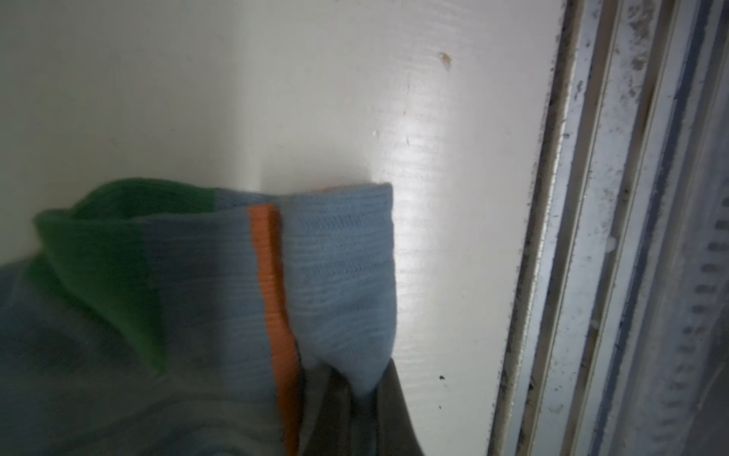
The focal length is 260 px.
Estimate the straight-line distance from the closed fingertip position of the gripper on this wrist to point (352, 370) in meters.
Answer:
0.020

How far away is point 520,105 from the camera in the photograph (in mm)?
105

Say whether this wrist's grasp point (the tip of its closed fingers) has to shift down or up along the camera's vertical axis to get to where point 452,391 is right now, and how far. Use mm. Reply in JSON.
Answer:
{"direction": "down", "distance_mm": 23}

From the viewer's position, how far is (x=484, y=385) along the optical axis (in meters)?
0.125

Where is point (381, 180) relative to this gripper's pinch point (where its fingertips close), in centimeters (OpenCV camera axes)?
(0.7, -6.8, 0.4)

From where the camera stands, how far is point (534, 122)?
0.353ft

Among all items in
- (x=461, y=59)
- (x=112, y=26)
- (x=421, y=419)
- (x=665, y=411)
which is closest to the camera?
(x=112, y=26)

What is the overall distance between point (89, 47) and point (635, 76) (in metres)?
0.204

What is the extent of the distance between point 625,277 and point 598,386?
0.058 metres

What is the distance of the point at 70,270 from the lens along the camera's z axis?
0.241 ft

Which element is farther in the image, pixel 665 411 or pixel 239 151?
pixel 665 411

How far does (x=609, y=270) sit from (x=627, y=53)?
9.2 cm

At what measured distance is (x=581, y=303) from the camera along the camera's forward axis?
0.127m

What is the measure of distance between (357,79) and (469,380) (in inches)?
5.28

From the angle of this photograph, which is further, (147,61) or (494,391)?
(494,391)

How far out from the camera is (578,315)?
12.7 cm

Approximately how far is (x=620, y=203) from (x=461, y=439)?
0.133 m

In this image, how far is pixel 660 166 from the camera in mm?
121

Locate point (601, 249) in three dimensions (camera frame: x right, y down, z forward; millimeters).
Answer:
(116, 10, 124)

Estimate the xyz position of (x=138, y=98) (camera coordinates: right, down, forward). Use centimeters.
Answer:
(-7.1, -3.8, 7.9)

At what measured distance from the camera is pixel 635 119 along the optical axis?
11.6 cm

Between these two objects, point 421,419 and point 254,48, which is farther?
point 421,419

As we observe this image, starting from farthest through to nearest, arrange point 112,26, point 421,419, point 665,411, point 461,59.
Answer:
point 665,411 > point 421,419 > point 461,59 > point 112,26

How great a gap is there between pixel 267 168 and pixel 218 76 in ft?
0.099

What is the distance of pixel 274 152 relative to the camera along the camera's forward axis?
0.293 ft

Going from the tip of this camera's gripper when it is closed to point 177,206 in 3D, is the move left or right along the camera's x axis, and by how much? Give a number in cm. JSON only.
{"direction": "left", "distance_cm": 5.8}

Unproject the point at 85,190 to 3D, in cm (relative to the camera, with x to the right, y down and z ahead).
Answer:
(-8.8, -1.1, 8.0)
